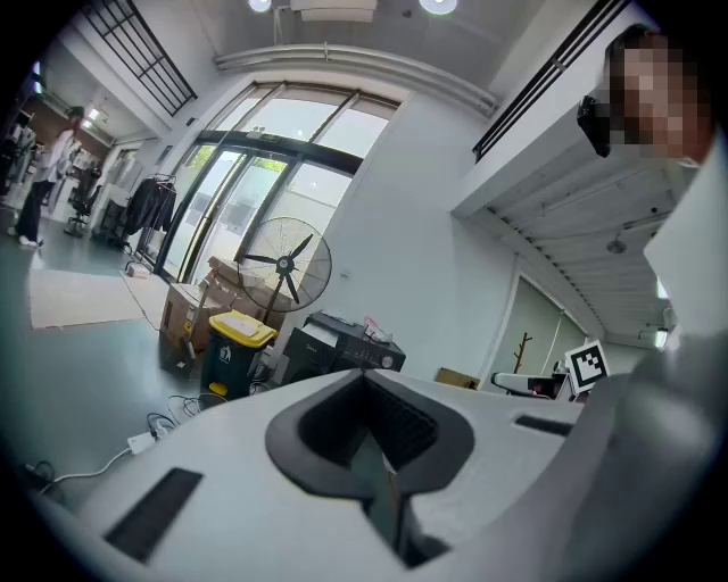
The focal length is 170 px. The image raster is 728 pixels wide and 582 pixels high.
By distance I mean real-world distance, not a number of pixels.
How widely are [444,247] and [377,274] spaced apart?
2.711 ft

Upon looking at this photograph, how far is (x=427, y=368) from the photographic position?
1.677 meters

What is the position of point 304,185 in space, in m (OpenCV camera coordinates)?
(-0.786, -1.384, 2.035)

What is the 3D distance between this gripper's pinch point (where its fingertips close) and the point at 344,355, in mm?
816

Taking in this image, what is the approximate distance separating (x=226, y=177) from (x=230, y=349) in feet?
8.456

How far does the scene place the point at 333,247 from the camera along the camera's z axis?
5.492ft

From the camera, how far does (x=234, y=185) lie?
1915 mm

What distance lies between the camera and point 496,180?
1.097 metres

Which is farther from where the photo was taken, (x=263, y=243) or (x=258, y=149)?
(x=258, y=149)

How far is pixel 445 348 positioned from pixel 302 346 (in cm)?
161.6

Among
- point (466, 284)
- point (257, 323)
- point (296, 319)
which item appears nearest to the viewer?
point (257, 323)

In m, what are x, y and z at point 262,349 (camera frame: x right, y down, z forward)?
(-0.649, 0.395, 0.978)

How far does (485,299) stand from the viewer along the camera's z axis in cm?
179.5

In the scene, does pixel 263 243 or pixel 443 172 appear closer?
pixel 263 243

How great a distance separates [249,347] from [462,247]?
2201 mm

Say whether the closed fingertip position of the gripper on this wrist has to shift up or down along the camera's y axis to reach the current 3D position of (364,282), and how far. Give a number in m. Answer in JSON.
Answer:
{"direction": "up", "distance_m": 0.113}

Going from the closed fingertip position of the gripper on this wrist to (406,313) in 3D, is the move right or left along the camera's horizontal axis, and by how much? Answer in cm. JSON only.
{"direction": "right", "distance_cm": 43.5}

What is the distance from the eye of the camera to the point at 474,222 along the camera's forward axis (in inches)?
71.78

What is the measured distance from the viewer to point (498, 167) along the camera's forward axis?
3.300 feet

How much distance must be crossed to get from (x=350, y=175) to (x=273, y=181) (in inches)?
42.49

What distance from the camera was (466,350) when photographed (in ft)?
5.707

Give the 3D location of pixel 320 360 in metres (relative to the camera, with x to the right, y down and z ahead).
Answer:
(-0.172, 0.294, 0.652)

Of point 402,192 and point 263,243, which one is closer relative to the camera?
point 263,243

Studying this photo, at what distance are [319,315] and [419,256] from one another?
3.990 feet

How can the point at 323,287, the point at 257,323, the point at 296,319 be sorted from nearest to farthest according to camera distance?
the point at 257,323 → the point at 323,287 → the point at 296,319

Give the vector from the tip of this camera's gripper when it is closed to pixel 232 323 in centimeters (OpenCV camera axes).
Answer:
(-84.1, 17.1, 82.2)

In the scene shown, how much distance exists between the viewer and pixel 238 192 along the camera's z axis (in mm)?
1945
